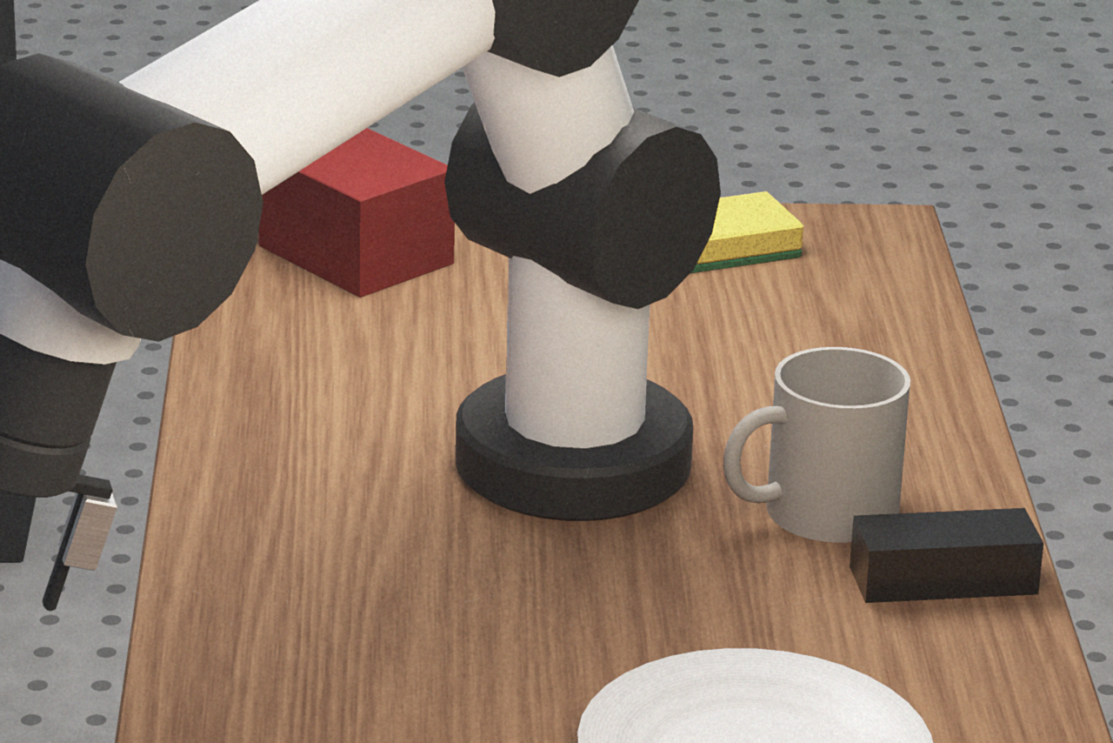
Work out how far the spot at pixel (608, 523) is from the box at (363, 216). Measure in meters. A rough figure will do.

About 0.3m.

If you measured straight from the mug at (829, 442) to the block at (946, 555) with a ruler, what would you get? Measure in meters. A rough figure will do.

About 0.1m.

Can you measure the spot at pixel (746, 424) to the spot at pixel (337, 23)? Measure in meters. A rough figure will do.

About 0.4m.

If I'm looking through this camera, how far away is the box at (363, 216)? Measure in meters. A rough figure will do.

About 2.2m.

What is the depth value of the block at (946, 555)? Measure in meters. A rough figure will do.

About 1.9m.

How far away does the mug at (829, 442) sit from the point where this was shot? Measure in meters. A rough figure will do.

About 2.0m.

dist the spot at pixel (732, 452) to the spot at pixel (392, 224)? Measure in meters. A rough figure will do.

About 0.4m.

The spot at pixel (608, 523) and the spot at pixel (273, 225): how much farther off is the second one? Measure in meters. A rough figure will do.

About 0.3m.

